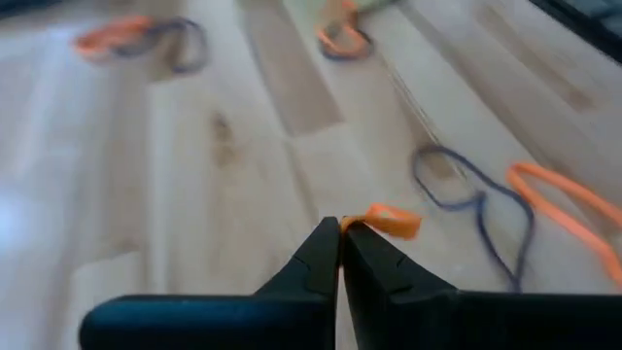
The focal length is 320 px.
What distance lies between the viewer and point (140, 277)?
167 mm

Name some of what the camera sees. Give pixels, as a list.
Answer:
- thin orange rubber band (390, 223)

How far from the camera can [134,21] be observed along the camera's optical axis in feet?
0.996

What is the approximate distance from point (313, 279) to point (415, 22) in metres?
0.254

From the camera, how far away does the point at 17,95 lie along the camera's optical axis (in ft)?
0.886

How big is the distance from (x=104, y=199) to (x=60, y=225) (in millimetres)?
28

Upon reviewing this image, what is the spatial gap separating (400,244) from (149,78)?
0.237m

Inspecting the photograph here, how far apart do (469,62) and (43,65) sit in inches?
14.57

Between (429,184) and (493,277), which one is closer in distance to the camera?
(493,277)

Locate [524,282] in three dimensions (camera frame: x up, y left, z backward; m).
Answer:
(-0.048, -0.097, -0.142)

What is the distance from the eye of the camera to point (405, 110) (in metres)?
0.206

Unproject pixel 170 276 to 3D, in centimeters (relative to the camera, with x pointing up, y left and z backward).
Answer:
(-5.2, 7.5, -16.5)

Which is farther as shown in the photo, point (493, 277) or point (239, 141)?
point (239, 141)

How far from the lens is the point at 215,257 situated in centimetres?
16.8

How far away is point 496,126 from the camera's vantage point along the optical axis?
7.48 inches

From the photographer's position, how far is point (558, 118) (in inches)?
7.39

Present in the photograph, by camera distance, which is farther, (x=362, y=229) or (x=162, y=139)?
(x=162, y=139)

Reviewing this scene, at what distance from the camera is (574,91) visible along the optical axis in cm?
19.6
